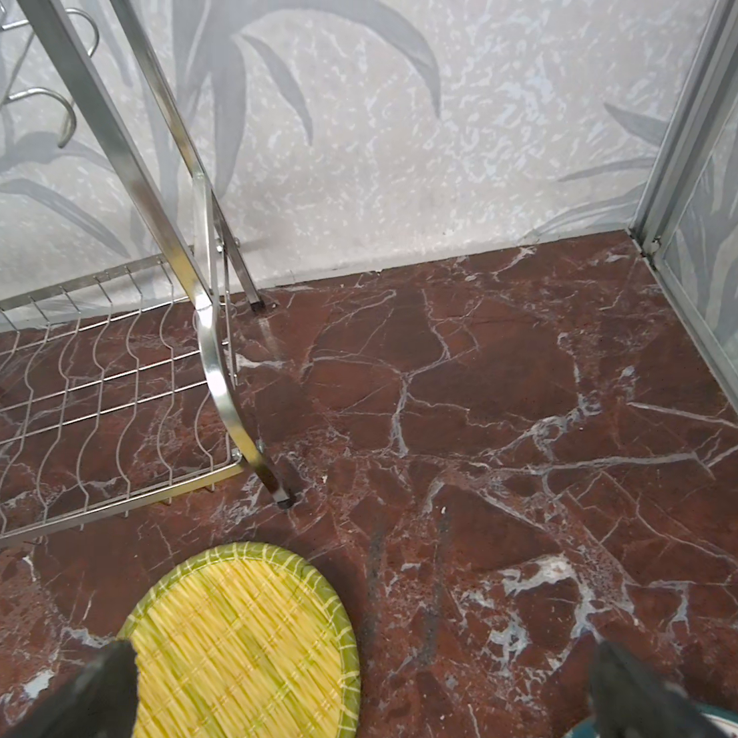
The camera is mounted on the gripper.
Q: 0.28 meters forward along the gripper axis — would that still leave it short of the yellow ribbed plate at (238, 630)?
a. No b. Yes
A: a
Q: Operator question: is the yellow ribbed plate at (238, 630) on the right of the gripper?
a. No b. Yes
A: a
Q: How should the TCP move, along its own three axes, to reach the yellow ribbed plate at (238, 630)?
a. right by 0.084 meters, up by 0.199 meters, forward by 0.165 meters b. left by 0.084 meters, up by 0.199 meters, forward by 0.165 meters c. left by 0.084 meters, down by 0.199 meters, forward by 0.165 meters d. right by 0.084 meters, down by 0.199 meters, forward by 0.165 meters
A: c
